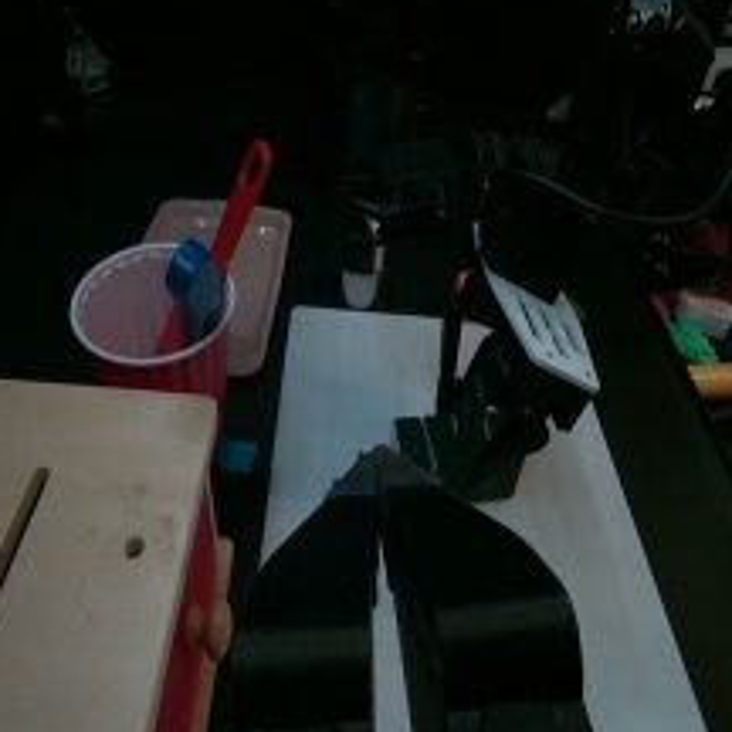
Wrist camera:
Find the depth of the surface at (442, 296).
0.560m
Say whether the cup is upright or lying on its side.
Upright
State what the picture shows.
It shows a robot gripper's view of a dark tabletop with a cup of utensils, a wooden piece with a knob, and a black device on a white board.
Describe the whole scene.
A dim, dark work surface holds a red cup with a white rim and red and blue utensils inside, with a pinkish tray behind it. A light wooden piece with red sides and a round knob is at the lower left, and black gripper fingers reach over a white board towards a dark green block and a black device with a white slotted plate. Cables and colourful small items are visible around the edges.
Given the surface at (266, 628) and the point at (188, 282), return the one farther from the camera.
The point at (188, 282)
Give me the difference in range between the surface at (388, 103) and the surface at (123, 415), the first being farther.
0.446m
Let me know how far beyond the surface at (157, 282) the surface at (554, 452) sits along the viewing direction.
0.061m
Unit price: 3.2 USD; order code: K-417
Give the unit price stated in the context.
3.2 USD
